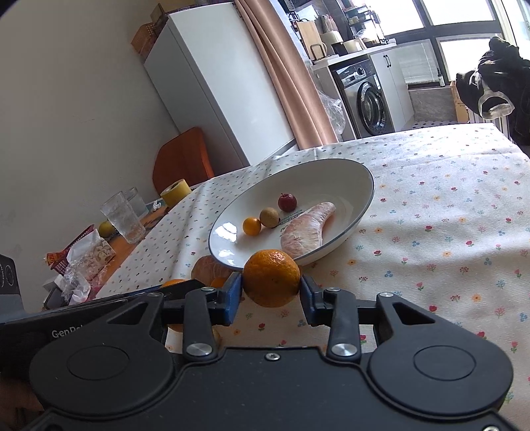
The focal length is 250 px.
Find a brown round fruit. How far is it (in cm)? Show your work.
Location: (269, 217)
Edge pixels: (269, 207), (269, 228)
Apparent span = 228 - 207 = 21 px
Real span ≈ 2.5 cm
Depth = focal length * real span / apparent span = 250 * 2.5 / 21 = 29.8 cm
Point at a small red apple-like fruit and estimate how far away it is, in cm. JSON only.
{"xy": [287, 202], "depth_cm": 31.9}
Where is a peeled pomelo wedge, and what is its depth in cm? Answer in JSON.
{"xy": [306, 229], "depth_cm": 24.5}
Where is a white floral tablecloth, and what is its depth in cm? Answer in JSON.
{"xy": [447, 232], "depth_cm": 18.1}
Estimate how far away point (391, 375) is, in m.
0.043
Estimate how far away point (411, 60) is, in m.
1.867
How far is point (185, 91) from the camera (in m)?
1.035
